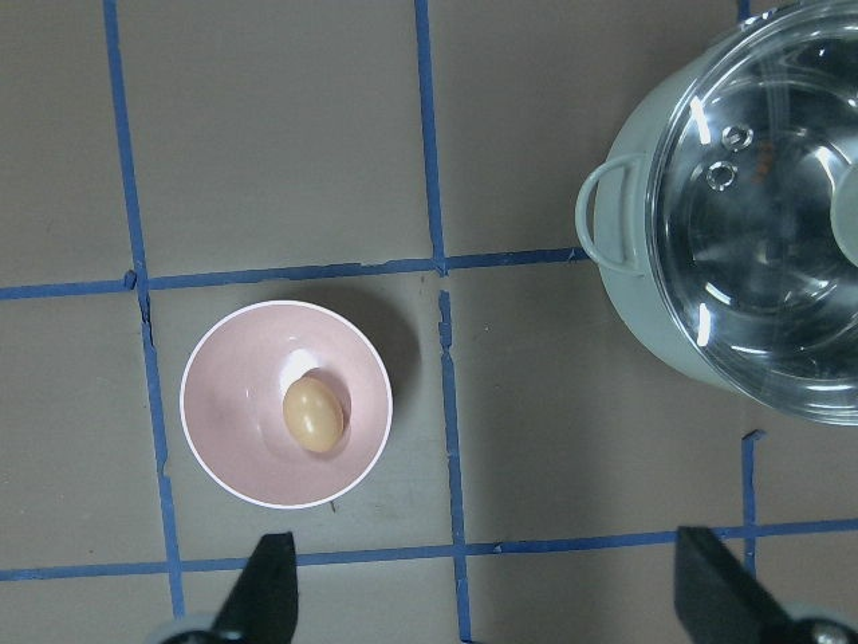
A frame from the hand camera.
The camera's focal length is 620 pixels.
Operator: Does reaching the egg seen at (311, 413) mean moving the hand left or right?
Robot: Left.
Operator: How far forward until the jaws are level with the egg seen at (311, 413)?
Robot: I'd say 12.0 in.
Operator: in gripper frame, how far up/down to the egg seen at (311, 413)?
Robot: The gripper should go 1.7 in down.
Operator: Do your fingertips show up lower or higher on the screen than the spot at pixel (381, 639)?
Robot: The fingertips are higher in the photo.
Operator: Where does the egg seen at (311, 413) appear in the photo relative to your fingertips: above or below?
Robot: In the photo, the egg seen at (311, 413) is above the fingertips.
